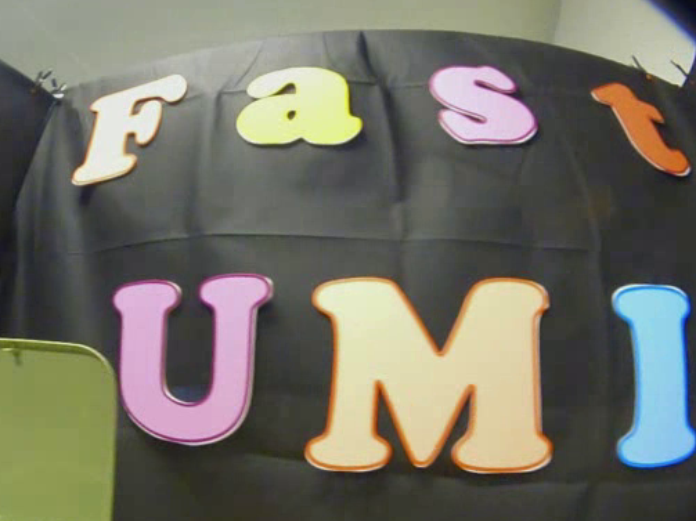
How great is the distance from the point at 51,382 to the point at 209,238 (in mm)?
508

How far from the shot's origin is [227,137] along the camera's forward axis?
0.85 meters

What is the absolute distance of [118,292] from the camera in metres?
0.73

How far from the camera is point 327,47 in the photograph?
94.4 cm

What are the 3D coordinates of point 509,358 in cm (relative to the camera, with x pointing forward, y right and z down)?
(61.5, 25.0, 14.2)

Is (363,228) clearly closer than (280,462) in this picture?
No

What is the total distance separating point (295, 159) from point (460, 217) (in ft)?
1.03

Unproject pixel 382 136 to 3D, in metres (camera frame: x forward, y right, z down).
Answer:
(0.806, 0.082, -0.263)

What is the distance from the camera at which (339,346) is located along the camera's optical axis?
2.131 feet

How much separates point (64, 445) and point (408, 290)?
532 millimetres

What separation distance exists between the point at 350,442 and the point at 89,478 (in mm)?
409

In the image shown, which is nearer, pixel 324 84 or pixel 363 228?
pixel 363 228

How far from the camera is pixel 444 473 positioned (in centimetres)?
55.5

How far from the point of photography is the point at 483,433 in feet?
1.88

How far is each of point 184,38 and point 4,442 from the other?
4.145 feet

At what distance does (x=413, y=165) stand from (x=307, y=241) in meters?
0.25

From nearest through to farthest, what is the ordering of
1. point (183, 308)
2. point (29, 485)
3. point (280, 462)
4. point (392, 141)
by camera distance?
point (29, 485) → point (280, 462) → point (183, 308) → point (392, 141)

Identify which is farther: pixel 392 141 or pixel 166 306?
pixel 392 141

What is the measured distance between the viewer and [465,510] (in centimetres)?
52.7

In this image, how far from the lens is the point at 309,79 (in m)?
0.89

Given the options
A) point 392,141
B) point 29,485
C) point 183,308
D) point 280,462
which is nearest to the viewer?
point 29,485

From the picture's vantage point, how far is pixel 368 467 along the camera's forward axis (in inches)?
22.41

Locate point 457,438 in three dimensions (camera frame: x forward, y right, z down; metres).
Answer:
(0.575, 0.174, 0.266)
